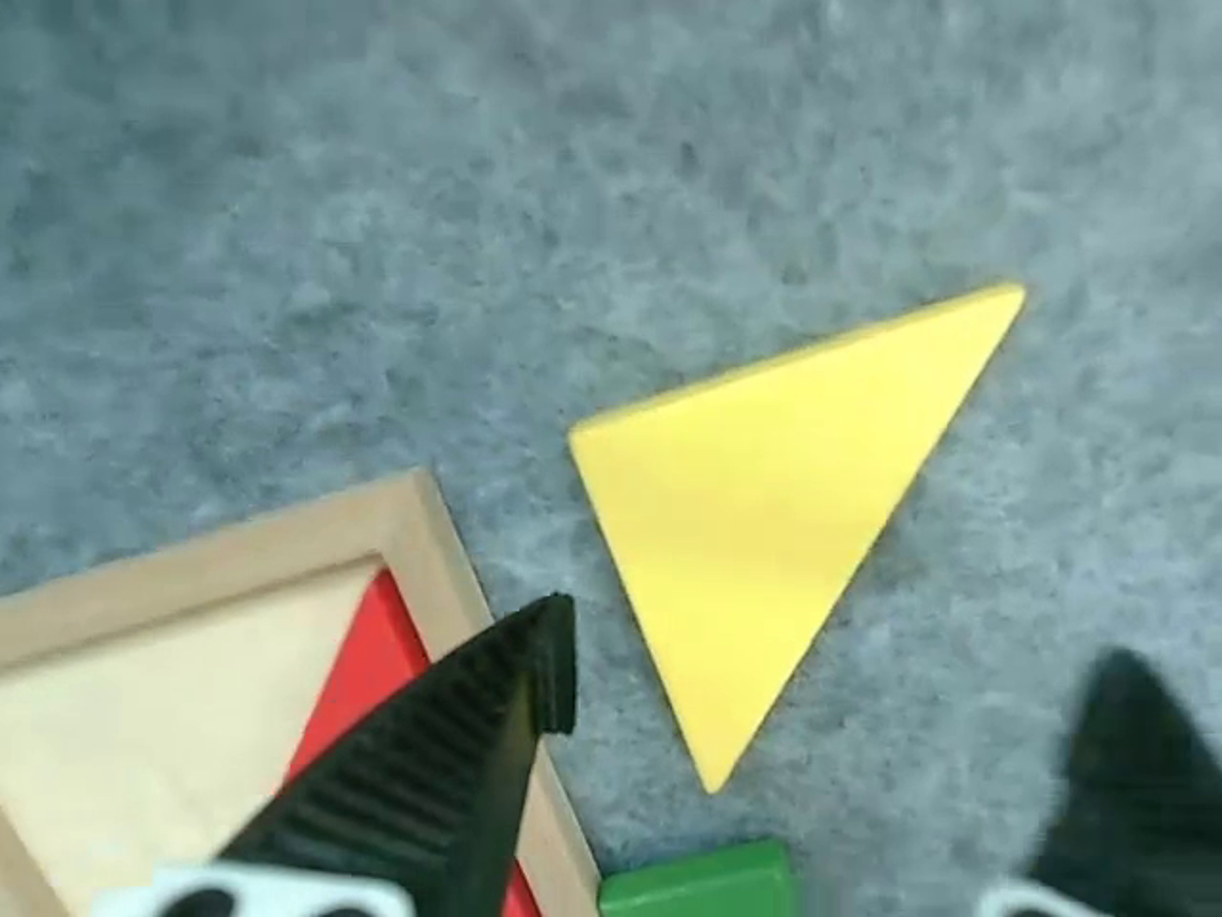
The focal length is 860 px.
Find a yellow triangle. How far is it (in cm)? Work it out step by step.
Pixel: (785, 495)
Edges: (645, 401), (873, 544)
Apparent span = sqrt((873 - 645)^2 + (544 - 401)^2) = 269 px
True span: about 4.2 cm
Depth = focal length * true span / apparent span = 860 * 4.2 / 269 = 13.4 cm
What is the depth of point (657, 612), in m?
0.14
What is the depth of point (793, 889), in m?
0.15
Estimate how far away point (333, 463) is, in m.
0.15
